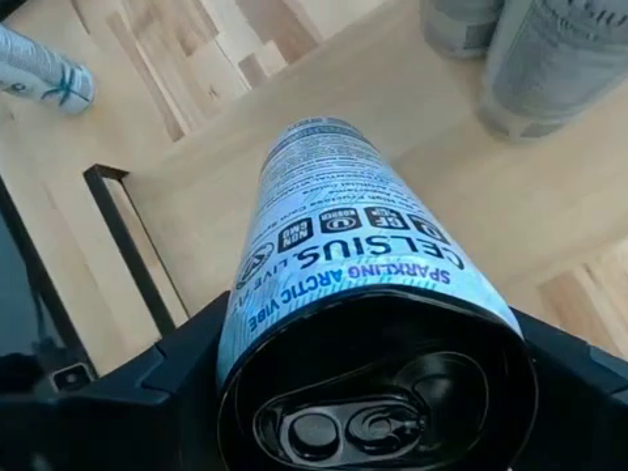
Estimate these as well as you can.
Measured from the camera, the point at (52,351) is 470 mm away.
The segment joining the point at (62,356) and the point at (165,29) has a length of 375 mm.
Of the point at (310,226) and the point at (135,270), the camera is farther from the point at (135,270).
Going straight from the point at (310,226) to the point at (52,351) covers 497 mm.
